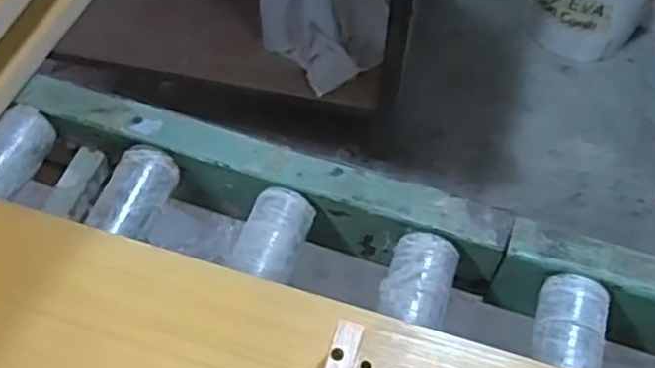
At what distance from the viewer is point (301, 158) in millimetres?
726

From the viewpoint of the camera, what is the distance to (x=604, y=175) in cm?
162.9

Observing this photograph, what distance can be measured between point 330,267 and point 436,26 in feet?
4.234

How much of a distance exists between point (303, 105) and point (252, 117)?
13.0cm

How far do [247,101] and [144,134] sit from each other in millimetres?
912

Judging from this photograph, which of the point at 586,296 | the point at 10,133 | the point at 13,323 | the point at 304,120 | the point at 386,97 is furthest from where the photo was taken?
the point at 304,120

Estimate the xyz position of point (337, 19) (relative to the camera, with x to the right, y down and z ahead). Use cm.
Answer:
(1.8, -33.8, 148.2)

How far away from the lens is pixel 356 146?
5.384 feet

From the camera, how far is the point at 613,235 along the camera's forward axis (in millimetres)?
1513

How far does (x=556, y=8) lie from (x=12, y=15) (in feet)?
4.514

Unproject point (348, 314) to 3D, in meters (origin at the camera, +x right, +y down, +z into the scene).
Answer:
(0.017, 0.110, 0.593)

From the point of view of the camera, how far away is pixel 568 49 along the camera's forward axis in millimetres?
1755

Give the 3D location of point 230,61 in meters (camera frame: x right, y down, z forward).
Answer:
(-0.211, -0.263, 1.537)

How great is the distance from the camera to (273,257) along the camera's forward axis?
67.0 cm

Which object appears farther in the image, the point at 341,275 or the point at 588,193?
the point at 588,193

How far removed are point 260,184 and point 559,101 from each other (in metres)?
1.242

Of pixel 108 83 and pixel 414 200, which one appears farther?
pixel 108 83

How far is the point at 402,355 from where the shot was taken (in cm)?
57.5

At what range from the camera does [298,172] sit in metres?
0.716

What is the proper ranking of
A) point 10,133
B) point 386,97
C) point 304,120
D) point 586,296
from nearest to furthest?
1. point 586,296
2. point 10,133
3. point 386,97
4. point 304,120

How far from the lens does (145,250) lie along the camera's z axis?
2.026 feet

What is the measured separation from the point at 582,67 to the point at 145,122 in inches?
52.26

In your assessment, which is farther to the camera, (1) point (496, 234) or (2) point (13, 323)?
(1) point (496, 234)
